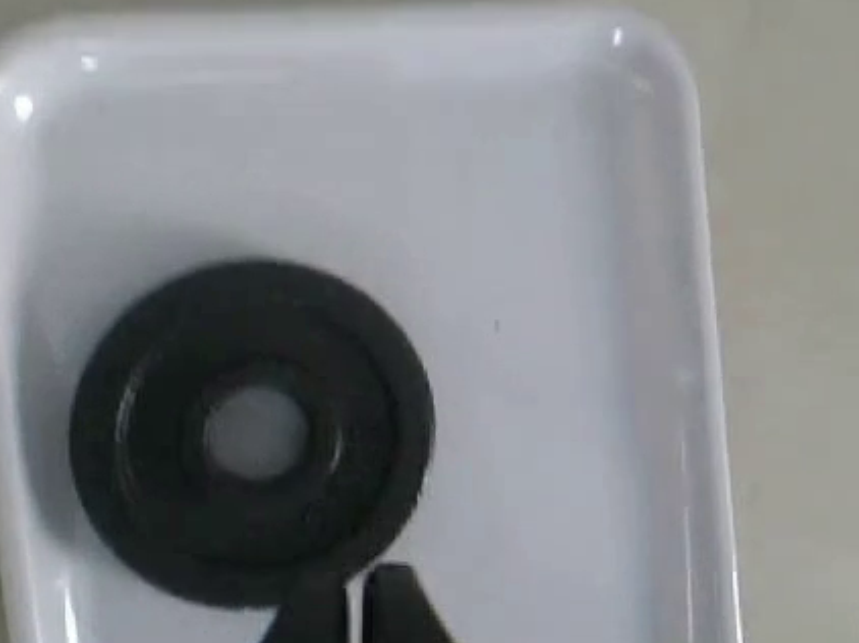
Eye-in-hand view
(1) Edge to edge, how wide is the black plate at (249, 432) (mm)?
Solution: 88 mm
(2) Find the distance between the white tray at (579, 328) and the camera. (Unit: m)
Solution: I'd estimate 0.279 m.
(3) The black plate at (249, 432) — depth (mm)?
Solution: Estimated at 256 mm.
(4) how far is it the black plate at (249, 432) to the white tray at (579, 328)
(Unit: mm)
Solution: Best guess: 96 mm.
